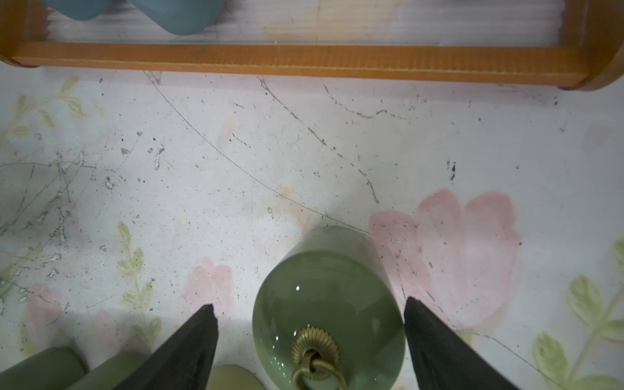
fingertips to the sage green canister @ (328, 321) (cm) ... 1.0
